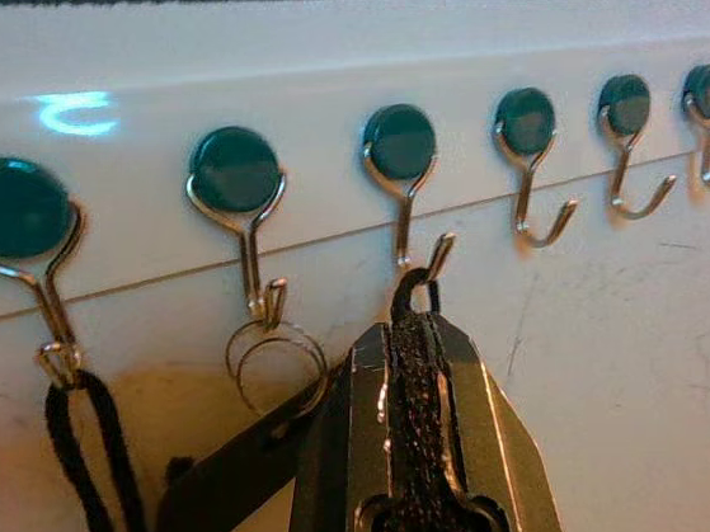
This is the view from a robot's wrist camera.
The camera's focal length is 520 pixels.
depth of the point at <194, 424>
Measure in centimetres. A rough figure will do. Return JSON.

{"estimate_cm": 12}

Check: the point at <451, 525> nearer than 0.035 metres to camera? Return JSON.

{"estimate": false}

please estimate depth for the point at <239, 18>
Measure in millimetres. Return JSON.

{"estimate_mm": 109}

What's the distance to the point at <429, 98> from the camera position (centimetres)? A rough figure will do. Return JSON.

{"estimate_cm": 13}

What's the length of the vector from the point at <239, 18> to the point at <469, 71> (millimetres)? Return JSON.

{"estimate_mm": 61}

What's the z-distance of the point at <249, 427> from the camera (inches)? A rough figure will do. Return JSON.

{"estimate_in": 5}

